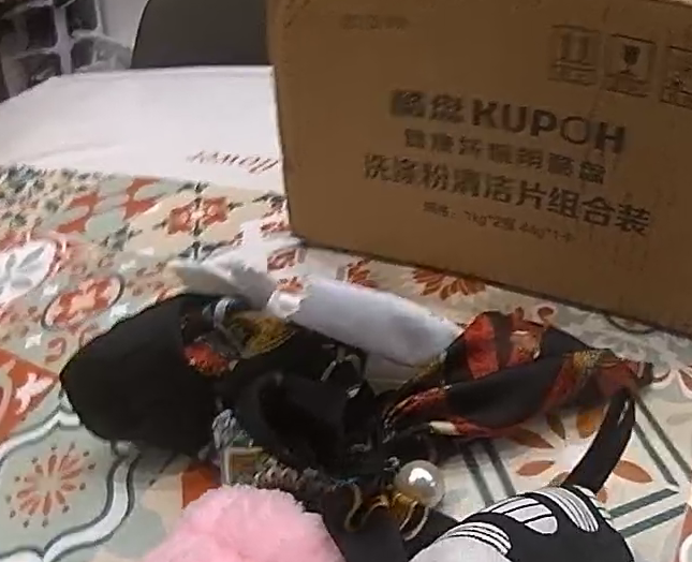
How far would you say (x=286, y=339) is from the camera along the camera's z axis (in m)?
0.213

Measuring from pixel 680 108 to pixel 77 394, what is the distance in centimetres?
24.0

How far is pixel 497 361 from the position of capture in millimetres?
231

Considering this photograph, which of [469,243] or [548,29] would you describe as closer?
[548,29]

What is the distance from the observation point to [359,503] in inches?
6.40

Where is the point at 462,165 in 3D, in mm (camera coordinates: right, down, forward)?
(49, -52, 286)

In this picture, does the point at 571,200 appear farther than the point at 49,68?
No

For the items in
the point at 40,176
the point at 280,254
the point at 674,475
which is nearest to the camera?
the point at 674,475

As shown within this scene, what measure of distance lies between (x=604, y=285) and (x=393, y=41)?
0.142m

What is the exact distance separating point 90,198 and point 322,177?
9.33 inches

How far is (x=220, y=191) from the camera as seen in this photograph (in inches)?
17.70

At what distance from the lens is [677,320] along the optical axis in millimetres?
266

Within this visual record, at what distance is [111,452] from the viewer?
0.249 m

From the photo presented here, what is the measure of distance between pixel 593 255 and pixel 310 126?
14.5 cm

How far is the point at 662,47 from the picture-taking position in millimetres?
214

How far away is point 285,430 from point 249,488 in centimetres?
2.6

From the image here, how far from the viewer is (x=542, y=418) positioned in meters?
0.235

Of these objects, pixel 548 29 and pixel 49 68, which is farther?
pixel 49 68

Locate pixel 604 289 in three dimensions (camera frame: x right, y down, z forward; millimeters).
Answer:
(114, 1, 280)

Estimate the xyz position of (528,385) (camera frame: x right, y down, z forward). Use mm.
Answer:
(63, 35, 220)

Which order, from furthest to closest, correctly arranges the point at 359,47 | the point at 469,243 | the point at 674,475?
the point at 469,243 > the point at 359,47 > the point at 674,475

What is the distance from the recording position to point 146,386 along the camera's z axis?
22.0 cm

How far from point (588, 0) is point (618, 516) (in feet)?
0.613
